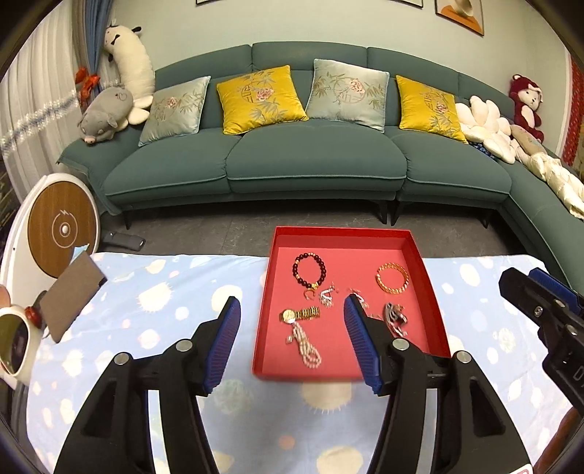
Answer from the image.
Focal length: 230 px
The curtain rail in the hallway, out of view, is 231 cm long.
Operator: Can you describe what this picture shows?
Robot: Black gripper fingers reach over a spotted cloth holding a shallow tray of bracelets and other small trinkets, with a long cushioned sofa and stuffed toys behind.
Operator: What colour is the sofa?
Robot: The sofa is dark green.
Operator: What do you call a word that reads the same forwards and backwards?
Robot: A palindrome
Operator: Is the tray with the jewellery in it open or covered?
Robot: The tray is open, with its contents in plain view.
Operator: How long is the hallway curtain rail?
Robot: The hallway curtain rail is 231 cm long.
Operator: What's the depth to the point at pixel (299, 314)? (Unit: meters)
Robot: 0.31
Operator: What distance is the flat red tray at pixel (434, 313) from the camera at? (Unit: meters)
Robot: 0.26
